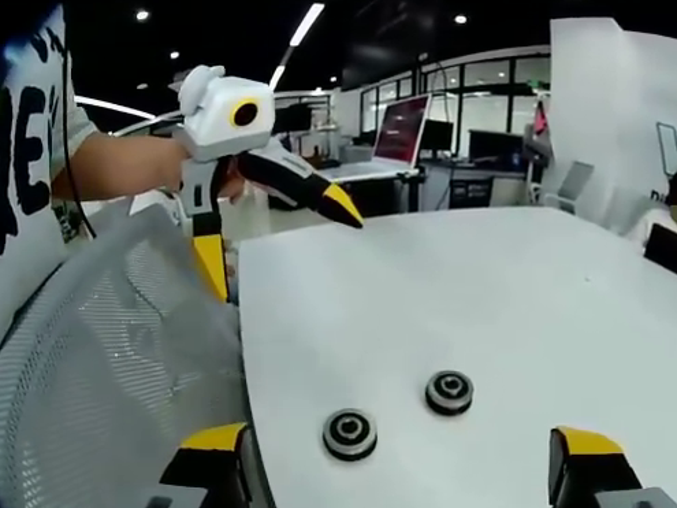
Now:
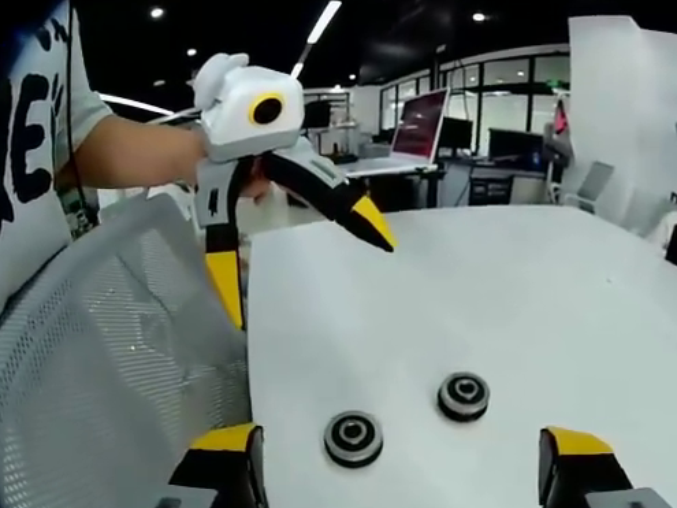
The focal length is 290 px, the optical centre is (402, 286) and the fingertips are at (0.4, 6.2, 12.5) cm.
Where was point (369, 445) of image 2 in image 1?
[364, 440]
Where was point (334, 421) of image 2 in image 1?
[331, 417]
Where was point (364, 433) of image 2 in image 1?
[360, 429]
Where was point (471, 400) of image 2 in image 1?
[456, 395]
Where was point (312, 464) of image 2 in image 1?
[312, 458]
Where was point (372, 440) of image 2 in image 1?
[367, 435]
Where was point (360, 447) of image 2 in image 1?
[356, 441]
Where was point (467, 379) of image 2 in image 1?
[451, 377]
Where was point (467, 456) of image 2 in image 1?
[455, 450]
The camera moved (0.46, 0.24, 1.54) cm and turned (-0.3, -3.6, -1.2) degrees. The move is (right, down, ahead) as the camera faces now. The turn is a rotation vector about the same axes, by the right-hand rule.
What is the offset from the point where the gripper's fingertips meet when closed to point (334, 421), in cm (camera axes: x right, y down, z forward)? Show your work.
Same point in image 1: (331, 417)
Lens distortion: too large to triangulate
Depth by eye ≈ 19.5 cm
Right of the camera ≈ -5.0 cm
Down from the camera ≈ 10.0 cm
From the fingertips = (right, down, depth) − fingertips = (-5.0, 10.0, 19.5) − (0.4, 6.2, 12.5) = (-5.4, 3.8, 7.0) cm
Would closing now pinch that exact spot? no
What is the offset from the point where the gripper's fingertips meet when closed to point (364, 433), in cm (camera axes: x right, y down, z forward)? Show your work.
Same point in image 1: (360, 429)
Lens distortion: too large to triangulate
Depth by eye ≈ 18.4 cm
Right of the camera ≈ -2.7 cm
Down from the camera ≈ 10.4 cm
From the fingertips = (right, down, depth) − fingertips = (-2.7, 10.4, 18.4) − (0.4, 6.2, 12.5) = (-3.1, 4.2, 5.9) cm
Would closing now pinch that exact spot? no
